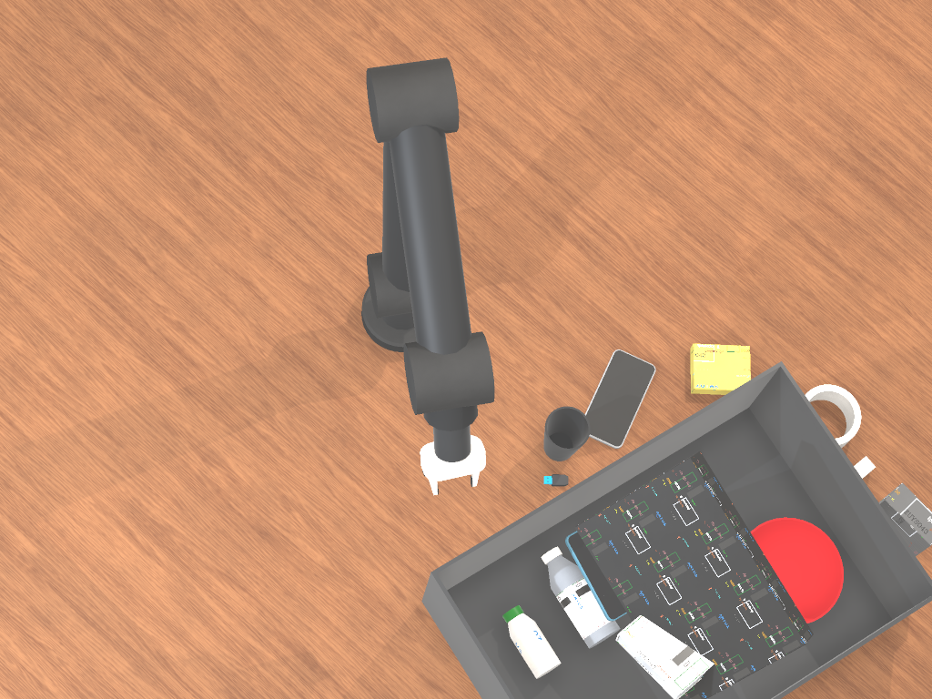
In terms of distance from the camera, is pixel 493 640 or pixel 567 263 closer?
pixel 493 640

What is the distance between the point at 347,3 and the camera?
327.1cm

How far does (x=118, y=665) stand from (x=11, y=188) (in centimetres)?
77.0

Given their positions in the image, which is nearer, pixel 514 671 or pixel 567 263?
pixel 514 671

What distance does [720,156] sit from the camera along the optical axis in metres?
3.240

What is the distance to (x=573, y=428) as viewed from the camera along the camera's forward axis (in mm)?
3037

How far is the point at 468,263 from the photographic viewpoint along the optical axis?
3.150 meters

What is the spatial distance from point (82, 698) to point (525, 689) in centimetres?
64.5

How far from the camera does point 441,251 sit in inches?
100.98

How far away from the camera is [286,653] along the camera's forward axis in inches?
115.82

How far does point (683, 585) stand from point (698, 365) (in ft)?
1.370

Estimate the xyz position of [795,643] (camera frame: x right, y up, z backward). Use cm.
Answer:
(45.7, -40.8, -277.4)

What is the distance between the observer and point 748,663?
110.32 inches

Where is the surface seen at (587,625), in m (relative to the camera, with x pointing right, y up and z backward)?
(0.178, -0.405, -2.937)

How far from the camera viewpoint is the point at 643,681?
296.8 centimetres

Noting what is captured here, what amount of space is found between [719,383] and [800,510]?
0.229 m
